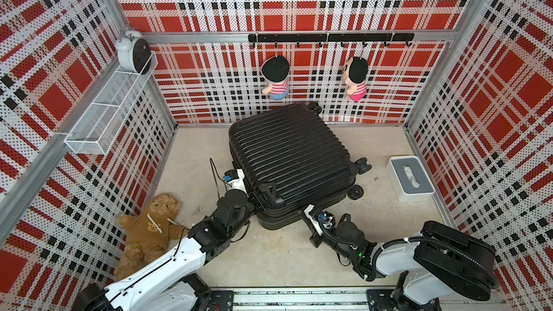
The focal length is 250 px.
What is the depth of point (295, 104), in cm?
102.4
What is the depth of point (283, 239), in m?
0.879
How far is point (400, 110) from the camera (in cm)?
123.1
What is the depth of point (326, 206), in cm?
90.1
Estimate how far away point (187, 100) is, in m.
1.172
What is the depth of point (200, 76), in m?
1.073
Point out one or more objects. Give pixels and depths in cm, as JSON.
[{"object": "doll with pink skirt", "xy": [356, 70], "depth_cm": 97.6}, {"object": "doll with blue shorts", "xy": [274, 69], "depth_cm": 93.9}]
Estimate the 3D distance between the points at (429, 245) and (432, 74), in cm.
80.9
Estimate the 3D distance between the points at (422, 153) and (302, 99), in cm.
62.1
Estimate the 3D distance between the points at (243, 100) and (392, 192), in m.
0.773
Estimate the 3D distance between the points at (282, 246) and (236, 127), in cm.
45.5
